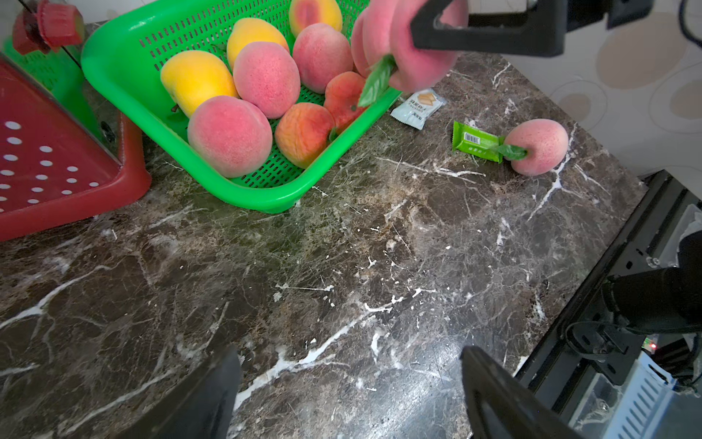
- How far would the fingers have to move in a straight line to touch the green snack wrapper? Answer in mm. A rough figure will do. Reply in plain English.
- The separation between the fingertips and the green snack wrapper measures 384 mm.
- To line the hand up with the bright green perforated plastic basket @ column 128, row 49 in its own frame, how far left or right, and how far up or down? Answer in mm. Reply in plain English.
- The sideways and vertical offset from the gripper's axis to the bright green perforated plastic basket @ column 128, row 49 is 230 mm left and 119 mm up.
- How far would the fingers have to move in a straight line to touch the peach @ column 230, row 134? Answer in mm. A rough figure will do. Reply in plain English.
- The separation between the fingertips and the peach @ column 230, row 134 measures 221 mm.
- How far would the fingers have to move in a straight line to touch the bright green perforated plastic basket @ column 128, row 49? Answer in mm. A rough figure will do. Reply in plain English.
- The separation between the fingertips and the bright green perforated plastic basket @ column 128, row 49 measures 354 mm.
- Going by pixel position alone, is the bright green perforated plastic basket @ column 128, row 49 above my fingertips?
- Yes.
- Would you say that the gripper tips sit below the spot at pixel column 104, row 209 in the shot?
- Yes.
